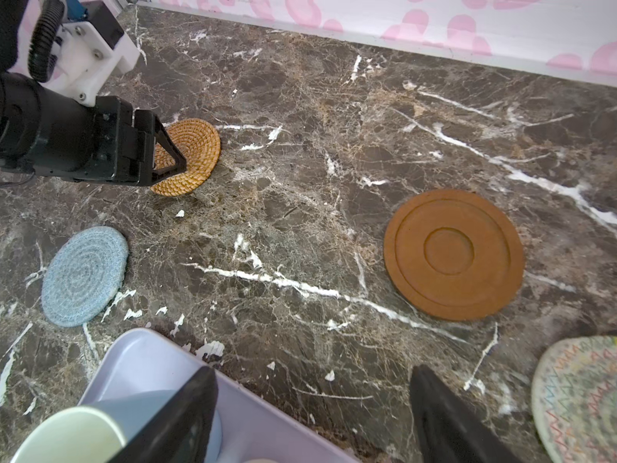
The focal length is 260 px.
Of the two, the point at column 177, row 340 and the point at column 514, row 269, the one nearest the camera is the point at column 514, row 269.
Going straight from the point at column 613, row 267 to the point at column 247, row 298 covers 0.306 metres.
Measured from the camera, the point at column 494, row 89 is 0.276 metres away.
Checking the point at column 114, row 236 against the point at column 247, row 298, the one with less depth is the point at column 247, row 298.
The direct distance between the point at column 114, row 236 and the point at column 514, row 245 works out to 0.407 metres.
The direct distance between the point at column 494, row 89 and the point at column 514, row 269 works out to 0.187 metres.
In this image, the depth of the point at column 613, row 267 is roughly 0.202 metres.
